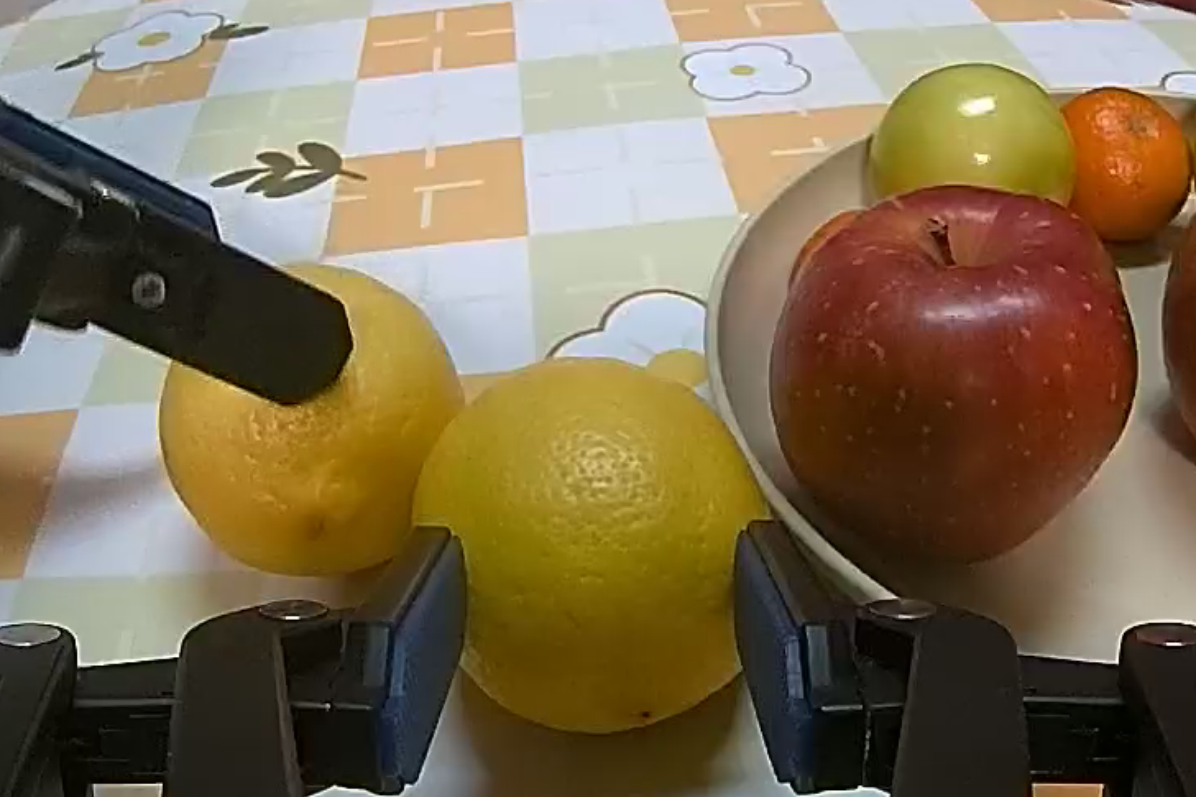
Does the red apple at 952,378 have a width larger than 3.9 centimetres? (Y/N) Answer: Y
Checking: how far is the red apple at 952,378 from my camera right now? Give it in centimetres. Answer: 17.4
